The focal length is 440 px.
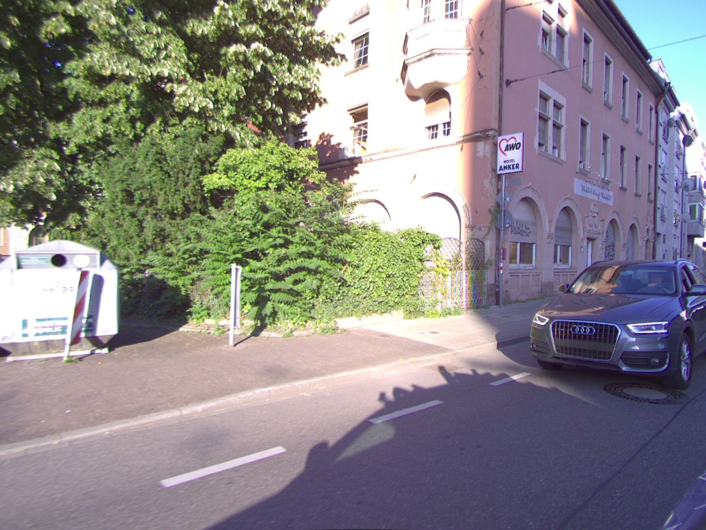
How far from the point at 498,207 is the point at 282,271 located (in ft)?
24.3

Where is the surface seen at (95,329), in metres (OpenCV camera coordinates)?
(-3.80, 0.92, 6.54)

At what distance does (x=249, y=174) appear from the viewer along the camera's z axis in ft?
29.7

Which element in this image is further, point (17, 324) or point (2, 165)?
point (2, 165)

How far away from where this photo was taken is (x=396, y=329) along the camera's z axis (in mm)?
8976

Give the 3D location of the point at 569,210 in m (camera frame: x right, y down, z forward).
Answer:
(9.15, -2.20, 18.31)

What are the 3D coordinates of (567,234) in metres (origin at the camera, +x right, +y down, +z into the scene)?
(8.98, -1.21, 18.19)

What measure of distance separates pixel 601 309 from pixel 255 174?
660cm

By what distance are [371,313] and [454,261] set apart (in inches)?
145

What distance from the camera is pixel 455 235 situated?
1221 cm

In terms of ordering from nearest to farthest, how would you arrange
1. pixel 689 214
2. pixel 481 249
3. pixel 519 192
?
pixel 481 249
pixel 519 192
pixel 689 214

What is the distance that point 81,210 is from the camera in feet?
34.8

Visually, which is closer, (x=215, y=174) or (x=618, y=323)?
(x=618, y=323)

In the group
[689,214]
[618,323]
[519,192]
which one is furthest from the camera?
[689,214]

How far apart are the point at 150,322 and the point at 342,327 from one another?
3.90m

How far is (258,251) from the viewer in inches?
353

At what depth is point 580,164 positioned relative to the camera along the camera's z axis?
1877cm

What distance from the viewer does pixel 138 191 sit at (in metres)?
9.32

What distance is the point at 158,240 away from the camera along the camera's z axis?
980 cm

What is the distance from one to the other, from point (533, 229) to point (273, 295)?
1113cm

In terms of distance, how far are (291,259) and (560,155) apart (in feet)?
41.6

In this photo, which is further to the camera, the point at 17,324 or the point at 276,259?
the point at 276,259

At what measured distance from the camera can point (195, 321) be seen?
8952mm
